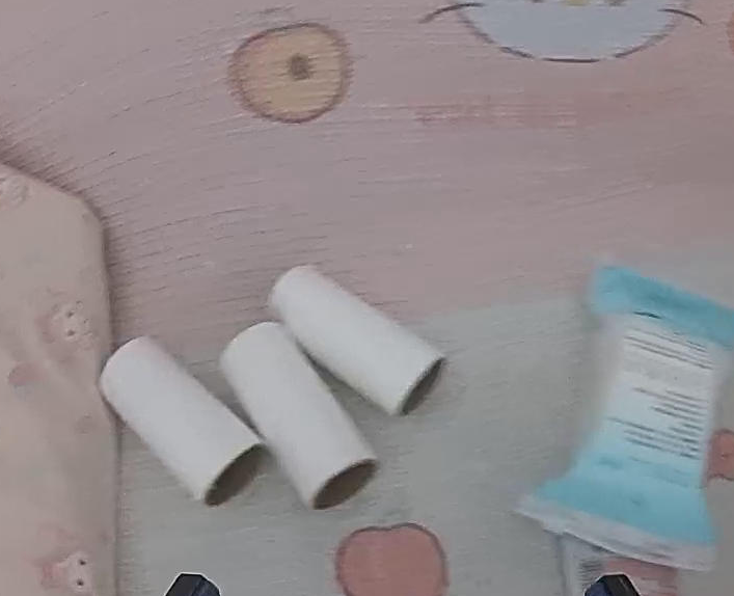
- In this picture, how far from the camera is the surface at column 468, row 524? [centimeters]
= 31.1
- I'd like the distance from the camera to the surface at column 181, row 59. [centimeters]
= 34.5
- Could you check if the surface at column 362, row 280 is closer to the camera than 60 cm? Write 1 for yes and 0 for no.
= 1
